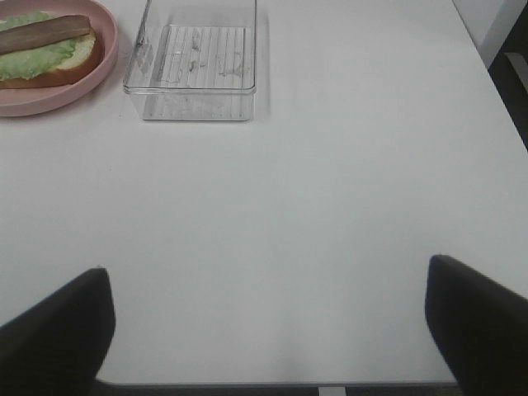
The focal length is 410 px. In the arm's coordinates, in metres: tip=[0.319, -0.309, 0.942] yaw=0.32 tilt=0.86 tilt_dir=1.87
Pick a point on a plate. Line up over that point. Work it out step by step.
Plate: at (17, 102)
Going straight down, the gripper lands at: (252, 363)
Gap right in the picture ≈ -0.239 m
Gap up in the picture ≈ 0.248 m
Picture right, in the arm's axes = (cos(yaw), sin(yaw)) = (cos(0.32), sin(0.32)) = (0.949, 0.315)
Picture up, in the arm's axes = (-sin(yaw), cos(yaw)) = (-0.315, 0.949)
Move = gap right * picture right + gap up * picture up = -0.239 * (0.949, 0.315) + 0.248 * (-0.315, 0.949) = (-0.305, 0.160) m
Target = tip + move = (0.319, -0.309) + (-0.305, 0.160) = (0.014, -0.149) m
Distance to move = sqrt((-0.305)^2 + 0.160^2) = 0.344 m
Lined up before moving (within 0.02 m)? 0.344 >= 0.02, so no
